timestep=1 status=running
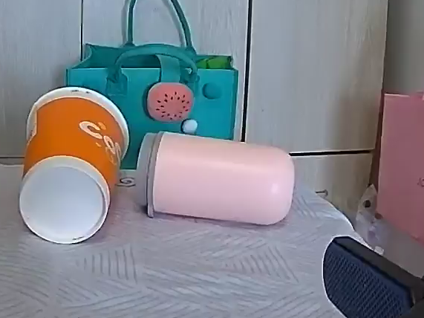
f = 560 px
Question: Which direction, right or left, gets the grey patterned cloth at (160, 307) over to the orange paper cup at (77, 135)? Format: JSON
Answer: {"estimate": "left"}

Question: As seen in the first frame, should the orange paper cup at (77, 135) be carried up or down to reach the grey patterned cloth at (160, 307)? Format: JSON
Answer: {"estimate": "down"}

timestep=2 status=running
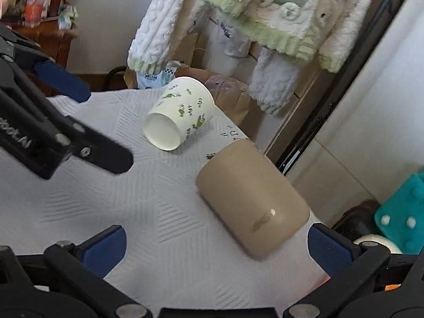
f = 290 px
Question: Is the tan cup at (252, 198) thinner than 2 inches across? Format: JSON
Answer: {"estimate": false}

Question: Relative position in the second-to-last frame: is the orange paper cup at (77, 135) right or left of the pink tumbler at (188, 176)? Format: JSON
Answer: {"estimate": "left"}

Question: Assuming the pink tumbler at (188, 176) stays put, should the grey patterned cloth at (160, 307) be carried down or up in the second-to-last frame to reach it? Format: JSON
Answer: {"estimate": "up"}

